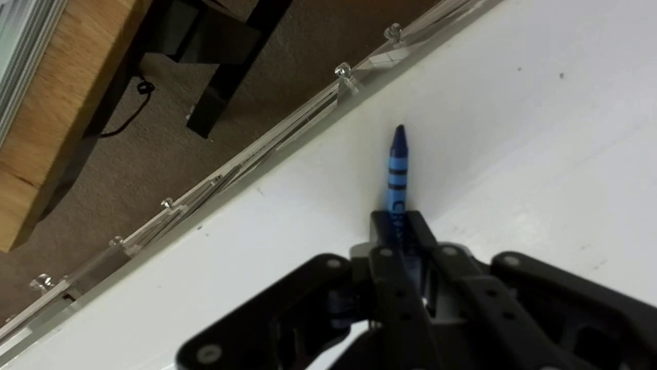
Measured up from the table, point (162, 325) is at 0cm.
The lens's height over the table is 17cm.
